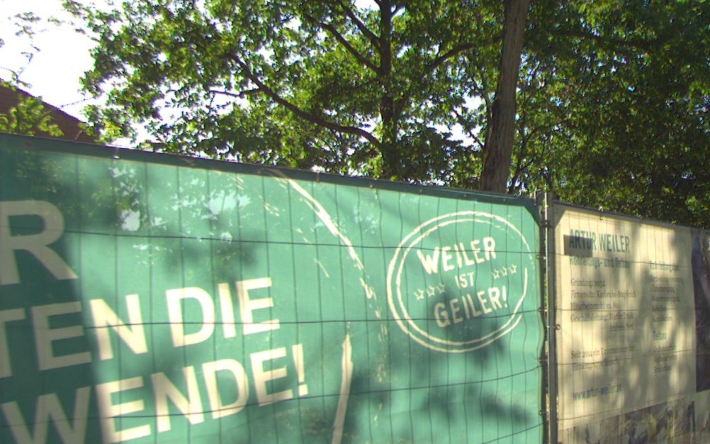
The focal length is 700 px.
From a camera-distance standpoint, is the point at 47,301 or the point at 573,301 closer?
the point at 47,301

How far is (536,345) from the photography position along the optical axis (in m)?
3.21

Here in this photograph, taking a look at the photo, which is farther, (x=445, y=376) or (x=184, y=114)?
(x=184, y=114)

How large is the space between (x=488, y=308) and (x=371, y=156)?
11.3 metres

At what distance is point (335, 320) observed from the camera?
8.51 ft

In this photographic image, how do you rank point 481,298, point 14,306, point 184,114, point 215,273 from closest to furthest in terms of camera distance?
point 14,306 < point 215,273 < point 481,298 < point 184,114

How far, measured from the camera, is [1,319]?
2.01 meters

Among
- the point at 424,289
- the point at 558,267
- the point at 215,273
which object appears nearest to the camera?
the point at 215,273

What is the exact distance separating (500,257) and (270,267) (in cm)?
115

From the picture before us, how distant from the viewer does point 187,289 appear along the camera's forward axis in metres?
2.31

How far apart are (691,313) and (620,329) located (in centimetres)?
97

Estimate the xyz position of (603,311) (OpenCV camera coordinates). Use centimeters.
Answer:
(133, 46, 363)

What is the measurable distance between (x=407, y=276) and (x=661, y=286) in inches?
82.2

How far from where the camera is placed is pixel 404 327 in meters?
2.76

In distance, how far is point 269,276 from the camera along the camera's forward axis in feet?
8.18

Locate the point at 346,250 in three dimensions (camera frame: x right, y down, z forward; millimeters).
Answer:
(-26, 104, 2691)

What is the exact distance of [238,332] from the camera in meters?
2.38

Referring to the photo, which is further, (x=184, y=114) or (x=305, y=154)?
(x=305, y=154)

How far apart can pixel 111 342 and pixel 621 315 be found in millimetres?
2715

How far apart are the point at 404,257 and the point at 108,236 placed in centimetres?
113

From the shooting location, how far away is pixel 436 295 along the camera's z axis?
2.87 m

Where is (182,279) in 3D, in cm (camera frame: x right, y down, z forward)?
(-55, 18, 231)

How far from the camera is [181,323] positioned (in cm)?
228
